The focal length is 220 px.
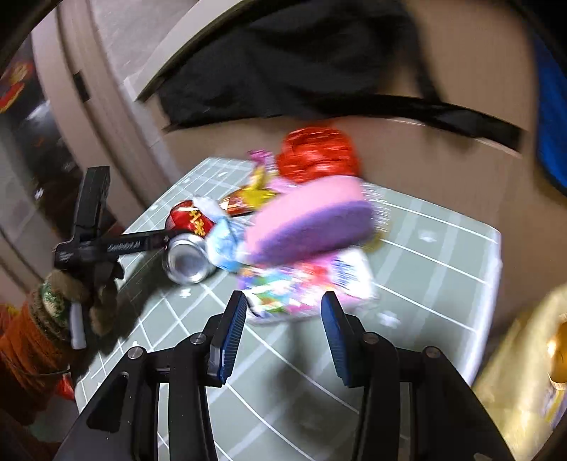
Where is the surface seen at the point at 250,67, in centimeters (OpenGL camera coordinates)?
(-4.0, 21.7, -20.9)

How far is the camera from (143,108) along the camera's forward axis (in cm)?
55.9

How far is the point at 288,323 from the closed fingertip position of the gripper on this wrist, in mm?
60

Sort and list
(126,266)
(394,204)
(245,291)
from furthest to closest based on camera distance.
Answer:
1. (126,266)
2. (394,204)
3. (245,291)

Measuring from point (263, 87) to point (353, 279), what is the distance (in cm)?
23.6

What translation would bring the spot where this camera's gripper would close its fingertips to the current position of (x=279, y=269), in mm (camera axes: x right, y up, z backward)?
(-4, 12, -55)

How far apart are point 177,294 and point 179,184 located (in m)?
0.325

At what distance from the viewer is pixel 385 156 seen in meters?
0.227

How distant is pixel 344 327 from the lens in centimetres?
8.4

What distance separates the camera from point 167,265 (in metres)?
0.216

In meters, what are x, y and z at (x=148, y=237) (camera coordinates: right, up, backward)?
(-0.134, 0.003, -0.189)

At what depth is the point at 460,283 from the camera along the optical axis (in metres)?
0.145

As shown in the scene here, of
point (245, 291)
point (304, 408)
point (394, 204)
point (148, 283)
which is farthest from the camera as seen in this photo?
point (148, 283)

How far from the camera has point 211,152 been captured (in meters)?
0.504

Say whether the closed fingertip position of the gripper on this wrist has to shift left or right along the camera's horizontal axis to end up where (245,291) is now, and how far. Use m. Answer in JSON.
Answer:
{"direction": "left", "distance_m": 0.032}

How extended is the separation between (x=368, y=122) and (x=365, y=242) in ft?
0.458

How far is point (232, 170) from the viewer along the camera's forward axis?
0.415 meters

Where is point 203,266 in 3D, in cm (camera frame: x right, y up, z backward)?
(-8.7, -2.9, -23.1)

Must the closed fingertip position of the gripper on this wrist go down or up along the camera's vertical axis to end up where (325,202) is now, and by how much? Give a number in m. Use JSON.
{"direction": "up", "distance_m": 0.063}

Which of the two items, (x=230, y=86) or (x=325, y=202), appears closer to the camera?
(x=325, y=202)

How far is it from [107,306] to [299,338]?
22.2 centimetres

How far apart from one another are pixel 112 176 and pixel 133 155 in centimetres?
11.4

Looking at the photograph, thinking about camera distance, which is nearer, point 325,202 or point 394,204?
point 325,202

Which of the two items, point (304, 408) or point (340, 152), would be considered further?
point (340, 152)

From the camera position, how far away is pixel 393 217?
0.218 metres

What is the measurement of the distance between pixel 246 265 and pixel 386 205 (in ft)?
0.558

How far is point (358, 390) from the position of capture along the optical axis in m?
0.123
